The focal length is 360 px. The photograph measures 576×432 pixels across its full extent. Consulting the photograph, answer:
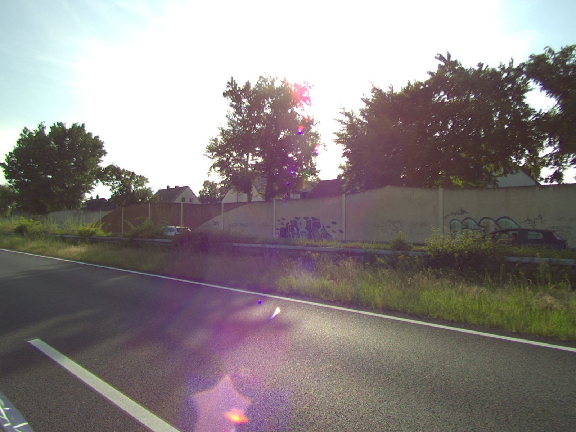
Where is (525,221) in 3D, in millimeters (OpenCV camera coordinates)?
(11245, 240, 17387)

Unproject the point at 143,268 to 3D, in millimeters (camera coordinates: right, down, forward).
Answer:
(-4555, 1606, 11176)

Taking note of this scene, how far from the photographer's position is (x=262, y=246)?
1120 cm

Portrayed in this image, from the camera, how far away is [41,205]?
72.2 metres

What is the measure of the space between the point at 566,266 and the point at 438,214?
44.4ft

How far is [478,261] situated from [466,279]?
55 cm

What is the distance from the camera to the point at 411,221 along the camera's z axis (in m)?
20.8

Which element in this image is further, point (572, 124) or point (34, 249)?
point (34, 249)

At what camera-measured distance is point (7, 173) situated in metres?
58.7

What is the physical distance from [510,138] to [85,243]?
25.1m

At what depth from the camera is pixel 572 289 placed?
19.7ft

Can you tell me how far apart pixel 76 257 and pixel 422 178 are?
20.6 meters

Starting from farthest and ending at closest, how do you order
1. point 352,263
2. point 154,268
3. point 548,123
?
1. point 548,123
2. point 154,268
3. point 352,263

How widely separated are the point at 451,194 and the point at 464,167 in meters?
6.08

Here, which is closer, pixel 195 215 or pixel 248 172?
pixel 195 215

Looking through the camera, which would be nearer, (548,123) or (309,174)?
(548,123)

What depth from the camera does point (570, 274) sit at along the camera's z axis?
649 cm

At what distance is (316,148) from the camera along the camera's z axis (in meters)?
35.6

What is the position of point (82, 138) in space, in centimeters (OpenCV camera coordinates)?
(-3845, -1416, 6591)

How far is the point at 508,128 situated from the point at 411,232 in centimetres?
806

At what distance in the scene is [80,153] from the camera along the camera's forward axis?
64703mm

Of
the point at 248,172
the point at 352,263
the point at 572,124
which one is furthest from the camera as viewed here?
the point at 248,172

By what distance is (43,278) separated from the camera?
9.39 meters
